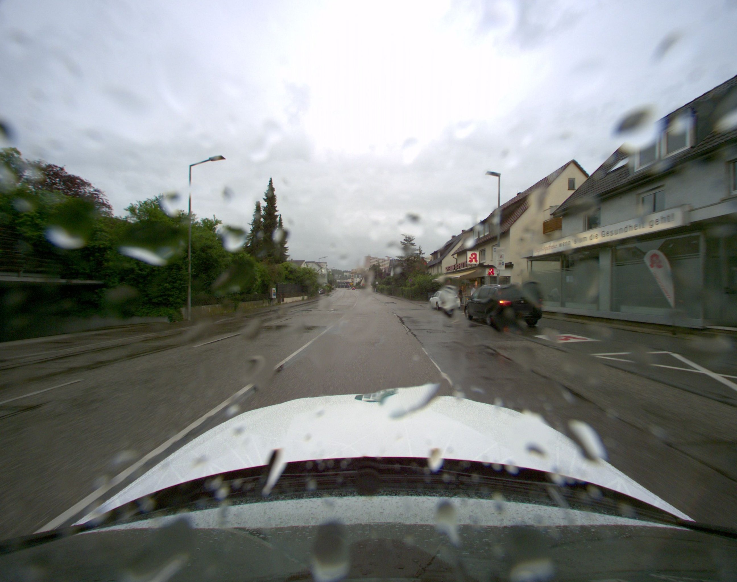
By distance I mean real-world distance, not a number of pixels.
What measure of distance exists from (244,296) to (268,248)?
15173mm

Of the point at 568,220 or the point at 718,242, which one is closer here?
the point at 718,242

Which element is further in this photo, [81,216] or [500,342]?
[81,216]

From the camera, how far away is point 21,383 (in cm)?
477

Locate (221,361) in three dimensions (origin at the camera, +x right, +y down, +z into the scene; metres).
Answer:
(-3.35, 1.58, 6.07)

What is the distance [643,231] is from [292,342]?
1175 centimetres

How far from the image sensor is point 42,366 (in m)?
5.88

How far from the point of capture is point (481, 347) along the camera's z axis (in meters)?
7.24

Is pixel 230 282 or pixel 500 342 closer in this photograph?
pixel 500 342

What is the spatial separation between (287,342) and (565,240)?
493 inches

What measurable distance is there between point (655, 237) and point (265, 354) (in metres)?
13.4

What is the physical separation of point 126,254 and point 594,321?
21.1 metres

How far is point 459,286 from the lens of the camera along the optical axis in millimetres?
29266

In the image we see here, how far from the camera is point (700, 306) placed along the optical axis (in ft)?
26.0

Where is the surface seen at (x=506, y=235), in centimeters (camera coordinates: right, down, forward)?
(1115, -444, 2309)

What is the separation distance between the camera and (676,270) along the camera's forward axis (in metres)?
8.54

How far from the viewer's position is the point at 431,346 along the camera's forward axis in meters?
7.33

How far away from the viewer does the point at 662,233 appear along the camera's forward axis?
8.91 m

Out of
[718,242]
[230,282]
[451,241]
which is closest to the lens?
[718,242]

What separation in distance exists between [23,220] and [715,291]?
84.8 ft

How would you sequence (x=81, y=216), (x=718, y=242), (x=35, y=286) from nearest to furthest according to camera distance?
(x=718, y=242), (x=35, y=286), (x=81, y=216)

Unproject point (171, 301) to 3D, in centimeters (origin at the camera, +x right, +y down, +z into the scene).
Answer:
(-1036, 64, 1409)

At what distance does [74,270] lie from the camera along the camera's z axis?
44.5 ft
